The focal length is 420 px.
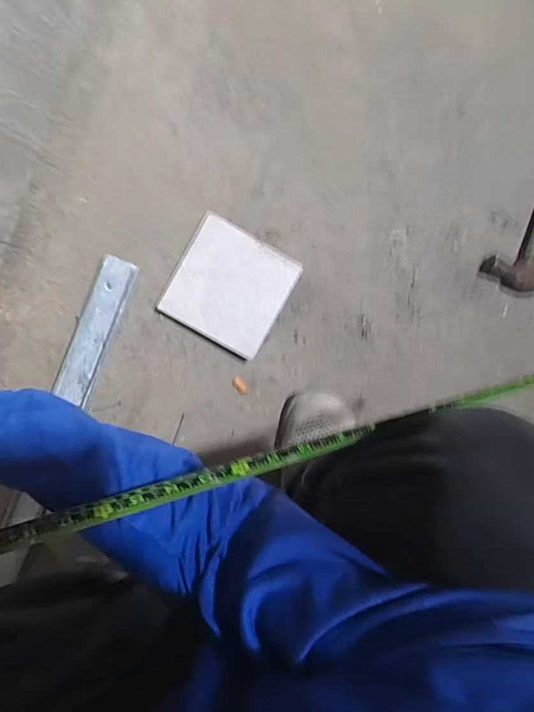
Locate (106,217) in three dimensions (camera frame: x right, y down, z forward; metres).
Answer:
(-0.218, -0.188, 0.572)

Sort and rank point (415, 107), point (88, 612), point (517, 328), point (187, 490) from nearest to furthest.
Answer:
1. point (187, 490)
2. point (88, 612)
3. point (415, 107)
4. point (517, 328)

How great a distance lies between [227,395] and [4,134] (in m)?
0.403

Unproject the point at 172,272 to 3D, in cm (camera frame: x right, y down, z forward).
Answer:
(-13.1, -11.6, 58.4)

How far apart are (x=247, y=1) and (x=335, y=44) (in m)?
0.129

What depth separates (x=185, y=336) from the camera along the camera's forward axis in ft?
1.968

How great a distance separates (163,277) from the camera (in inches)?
23.03

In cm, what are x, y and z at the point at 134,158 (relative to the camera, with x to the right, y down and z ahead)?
(-17.9, -26.5, 56.8)

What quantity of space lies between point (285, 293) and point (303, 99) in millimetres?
269

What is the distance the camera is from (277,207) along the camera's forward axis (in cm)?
59.7

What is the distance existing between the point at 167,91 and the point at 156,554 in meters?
0.559

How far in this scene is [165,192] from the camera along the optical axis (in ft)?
1.887

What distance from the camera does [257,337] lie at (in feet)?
1.953

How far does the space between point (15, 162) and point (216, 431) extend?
0.417 m

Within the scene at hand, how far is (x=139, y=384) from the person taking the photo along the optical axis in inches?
23.78

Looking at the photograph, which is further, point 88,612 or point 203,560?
point 88,612

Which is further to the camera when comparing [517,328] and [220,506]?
[517,328]

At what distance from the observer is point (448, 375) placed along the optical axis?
2.127 ft

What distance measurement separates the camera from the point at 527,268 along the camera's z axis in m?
0.638

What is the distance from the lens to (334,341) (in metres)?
0.631

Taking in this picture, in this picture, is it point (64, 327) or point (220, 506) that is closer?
point (220, 506)

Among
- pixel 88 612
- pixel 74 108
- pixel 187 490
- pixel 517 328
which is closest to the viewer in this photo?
pixel 187 490

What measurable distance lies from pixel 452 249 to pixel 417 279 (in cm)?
7.6
